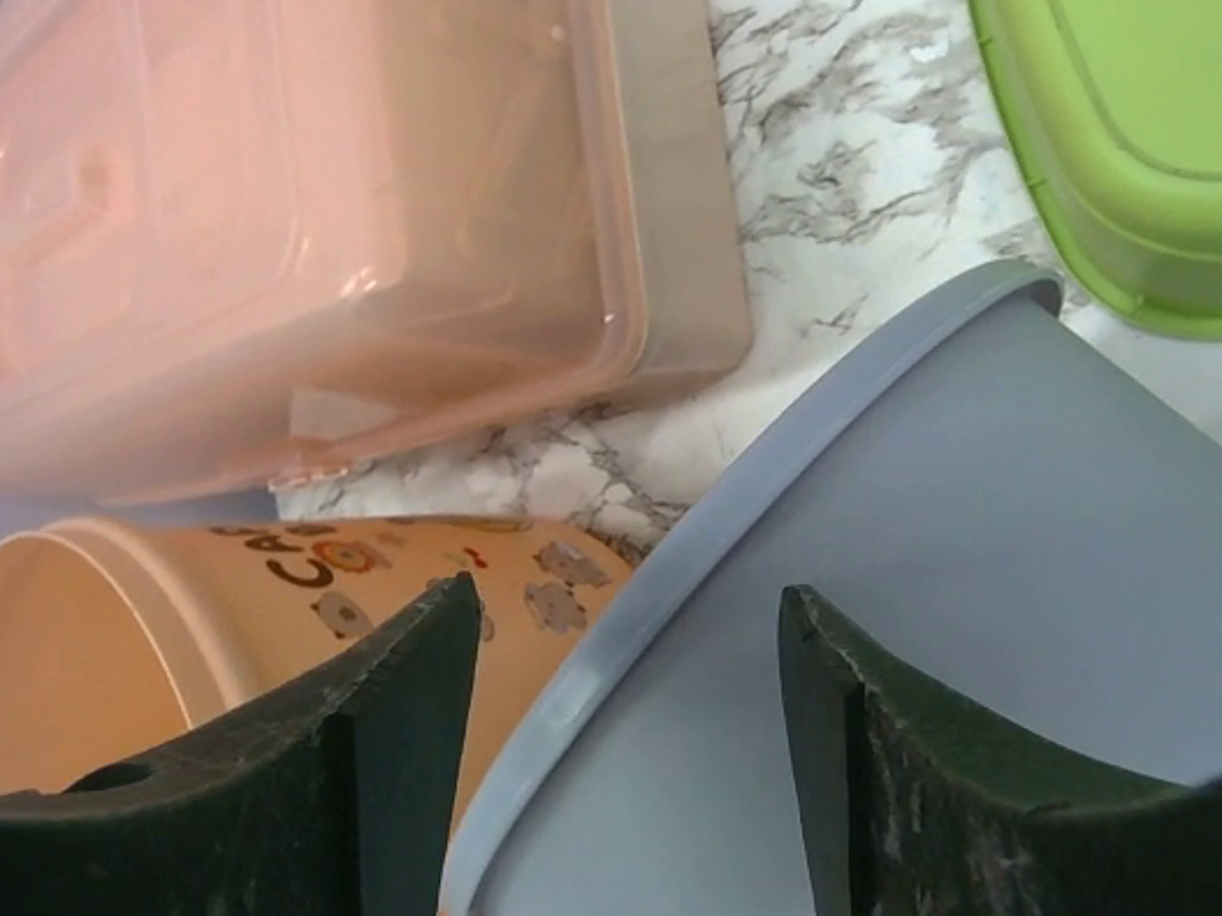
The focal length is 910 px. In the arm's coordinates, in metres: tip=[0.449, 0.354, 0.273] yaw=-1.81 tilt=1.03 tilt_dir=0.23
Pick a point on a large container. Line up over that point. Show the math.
Large container: pixel (284, 205)
Going straight down, the gripper lands at: (671, 602)
Offset right in the image ≈ -0.156 m
Offset up in the image ≈ 0.106 m
Image right, in the arm's axes = (cos(yaw), sin(yaw)) = (cos(-1.81), sin(-1.81)) = (-0.237, -0.972)
Image up, in the arm's axes = (-sin(yaw), cos(yaw)) = (0.972, -0.237)
Move = offset right · image right + offset up · image up = -0.156 · (-0.237, -0.972) + 0.106 · (0.972, -0.237) = (0.140, 0.127) m
New position = tip + move = (0.449, 0.354) + (0.140, 0.127) = (0.589, 0.481) m
Distance to move = √(0.140² + 0.127²) = 0.189 m
Lined up before moving (within 0.02 m)? 0.189 ≥ 0.02, so no
